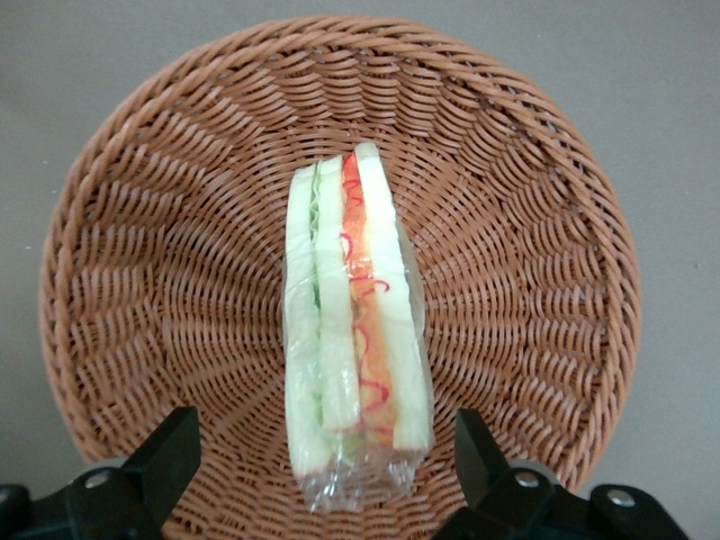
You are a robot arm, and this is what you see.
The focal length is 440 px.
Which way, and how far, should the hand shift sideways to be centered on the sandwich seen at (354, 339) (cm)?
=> About 0.9 cm right.
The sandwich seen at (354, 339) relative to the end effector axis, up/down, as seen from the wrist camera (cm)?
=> 3.1 cm up relative to the gripper axis.
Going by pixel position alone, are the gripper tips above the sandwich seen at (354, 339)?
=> No.
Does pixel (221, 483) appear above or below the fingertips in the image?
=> Pixel (221, 483) appears below the fingertips in the image.
